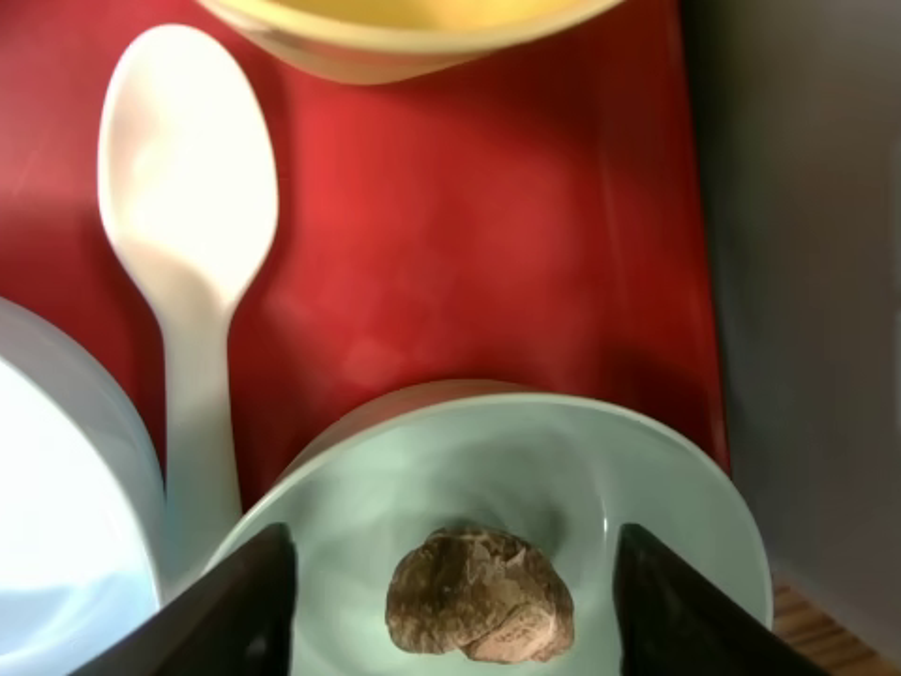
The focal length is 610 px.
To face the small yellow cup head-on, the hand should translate 0.9 centimetres to the left and 7.2 centimetres up.
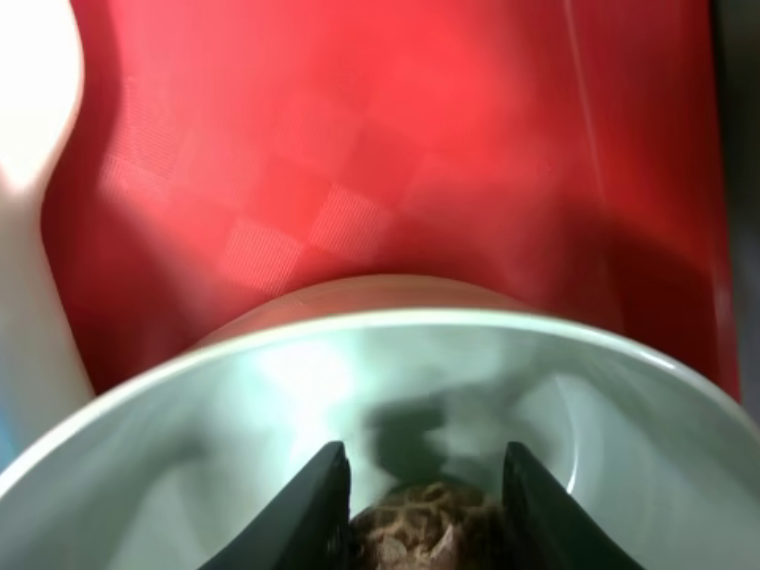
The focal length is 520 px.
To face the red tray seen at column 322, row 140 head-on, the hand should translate 1.8 centimetres to the left and 5.6 centimetres up.
